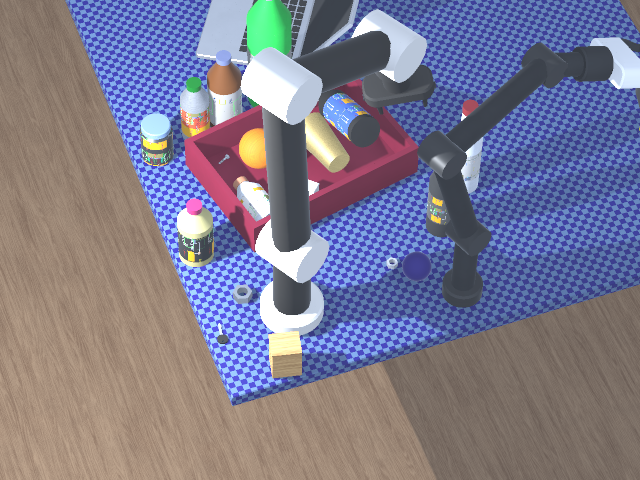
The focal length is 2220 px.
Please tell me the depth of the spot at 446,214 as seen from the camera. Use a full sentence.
From where the picture was taken, the spot at 446,214 is about 4.3 meters away.
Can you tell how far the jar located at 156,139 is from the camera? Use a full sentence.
Relative to the camera, the jar located at 156,139 sits at a depth of 4.3 meters.
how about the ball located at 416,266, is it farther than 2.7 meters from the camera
yes
